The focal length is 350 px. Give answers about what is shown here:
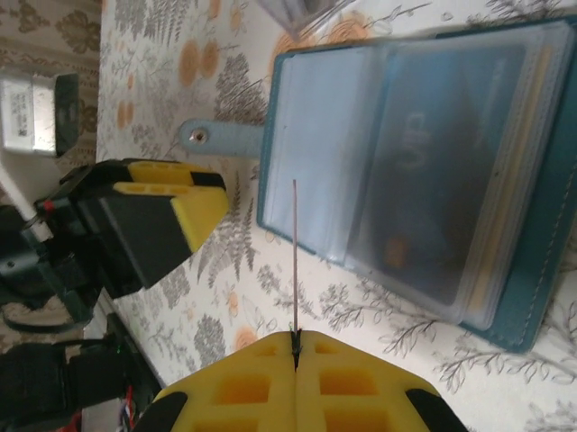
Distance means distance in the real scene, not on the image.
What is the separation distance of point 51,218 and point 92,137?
21.25 inches

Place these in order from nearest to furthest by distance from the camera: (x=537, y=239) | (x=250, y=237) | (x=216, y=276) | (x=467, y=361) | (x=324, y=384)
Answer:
(x=324, y=384) → (x=537, y=239) → (x=467, y=361) → (x=250, y=237) → (x=216, y=276)

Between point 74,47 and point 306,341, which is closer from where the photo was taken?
point 306,341

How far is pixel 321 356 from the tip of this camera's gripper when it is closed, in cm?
2.0

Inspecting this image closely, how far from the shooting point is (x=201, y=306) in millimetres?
299

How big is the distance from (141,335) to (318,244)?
1.131ft

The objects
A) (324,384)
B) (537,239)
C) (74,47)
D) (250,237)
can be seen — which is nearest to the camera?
(324,384)

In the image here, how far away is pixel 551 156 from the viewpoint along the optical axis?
0.335 ft

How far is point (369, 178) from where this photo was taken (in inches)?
5.86

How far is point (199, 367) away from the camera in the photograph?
11.98 inches

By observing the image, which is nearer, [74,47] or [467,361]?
[467,361]

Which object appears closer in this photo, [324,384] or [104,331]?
[324,384]

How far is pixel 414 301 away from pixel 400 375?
3.08 inches

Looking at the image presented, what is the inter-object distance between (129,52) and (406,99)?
43.2cm

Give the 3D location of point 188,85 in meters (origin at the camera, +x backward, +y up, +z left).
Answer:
(-0.311, 0.115, 0.091)

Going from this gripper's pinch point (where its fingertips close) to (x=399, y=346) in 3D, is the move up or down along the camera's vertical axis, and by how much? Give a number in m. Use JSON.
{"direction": "down", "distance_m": 0.022}

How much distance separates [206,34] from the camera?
0.930 ft

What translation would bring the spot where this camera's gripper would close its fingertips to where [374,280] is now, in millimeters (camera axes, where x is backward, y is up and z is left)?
(-58, 8, -35)

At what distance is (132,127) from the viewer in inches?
17.23

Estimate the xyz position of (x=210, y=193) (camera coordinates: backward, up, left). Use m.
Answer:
(-0.208, 0.013, 0.047)

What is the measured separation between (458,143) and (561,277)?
2.07 inches

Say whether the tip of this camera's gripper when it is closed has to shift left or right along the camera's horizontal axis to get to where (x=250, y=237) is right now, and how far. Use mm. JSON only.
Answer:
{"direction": "left", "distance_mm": 29}

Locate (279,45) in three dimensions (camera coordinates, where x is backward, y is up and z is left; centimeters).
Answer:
(-21.2, 10.3, 0.7)

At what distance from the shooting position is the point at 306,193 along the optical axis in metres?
0.182

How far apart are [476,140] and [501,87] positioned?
1.7 cm

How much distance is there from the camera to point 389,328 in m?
0.156

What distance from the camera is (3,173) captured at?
0.559 feet
